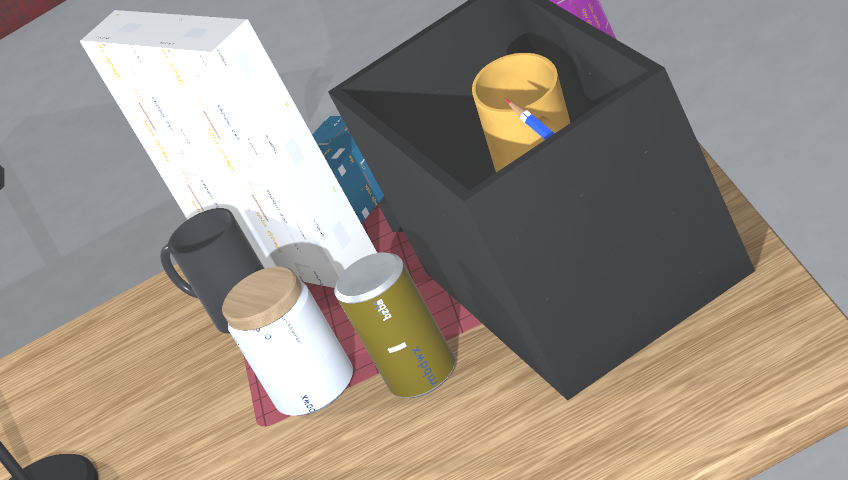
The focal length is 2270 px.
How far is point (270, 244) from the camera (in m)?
2.254
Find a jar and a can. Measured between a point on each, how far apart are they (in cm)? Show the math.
Jar: pixel (287, 341), depth: about 202.5 cm
Can: pixel (395, 325), depth: about 197.7 cm
Difference in the image plane: about 9.8 cm
Depth difference = 202.5 - 197.7 = 4.8 cm
Distance = sqrt(difference in the image plane^2 + depth difference^2) = sqrt(9.8^2 + 4.8^2) = 10.9 cm
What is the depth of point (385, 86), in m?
2.080
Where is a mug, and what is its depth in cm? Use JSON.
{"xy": [210, 259], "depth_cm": 219.2}
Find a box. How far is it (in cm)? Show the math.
Position in the image: (229, 136)
Opposite edges: (153, 13), (317, 284)
Size in the image = sqrt((317 - 153)^2 + (284 - 13)^2) = 317 px
True size: about 31.1 cm
Distance from the camera = focal length * true size / size in the image = 2270 * 31.1 / 317 = 222.7 cm
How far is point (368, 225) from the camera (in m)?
2.297
